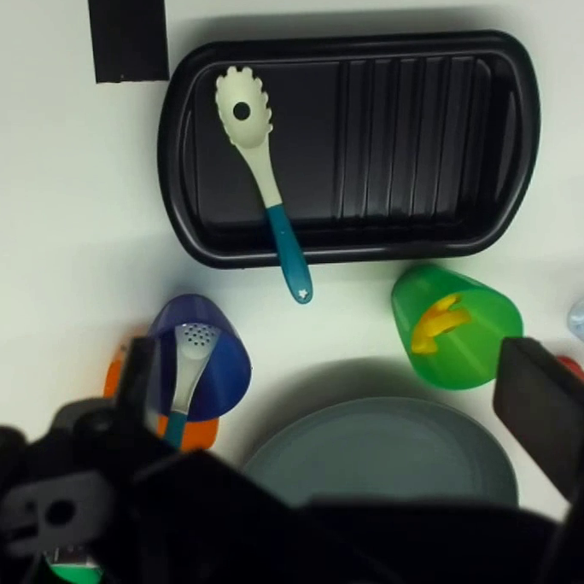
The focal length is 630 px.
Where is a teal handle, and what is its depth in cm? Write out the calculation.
Pixel: (291, 258)
Edge pixels: (273, 205), (306, 303)
Apparent size = √((306 − 273)² + (303 − 205)²) = 103 px
Actual size ≈ 7.3 cm
Distance = focal length × actual size ÷ apparent size = 630 × 7.3 ÷ 103 = 44.7 cm
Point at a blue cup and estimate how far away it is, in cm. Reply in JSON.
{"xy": [189, 309], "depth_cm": 43.6}
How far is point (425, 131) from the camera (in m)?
0.442
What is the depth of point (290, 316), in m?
0.495
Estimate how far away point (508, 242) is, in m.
0.480
